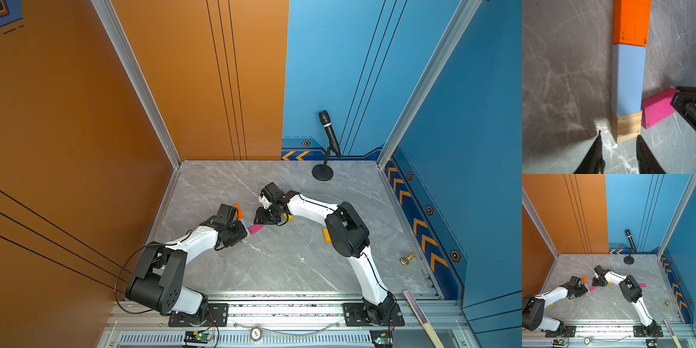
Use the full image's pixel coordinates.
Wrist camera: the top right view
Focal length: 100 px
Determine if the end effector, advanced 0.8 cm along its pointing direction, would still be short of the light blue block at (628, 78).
Yes
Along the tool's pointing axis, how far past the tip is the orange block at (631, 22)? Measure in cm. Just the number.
3
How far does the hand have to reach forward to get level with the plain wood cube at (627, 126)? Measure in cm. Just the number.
1
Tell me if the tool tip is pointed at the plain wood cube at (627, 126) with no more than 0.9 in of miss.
Yes
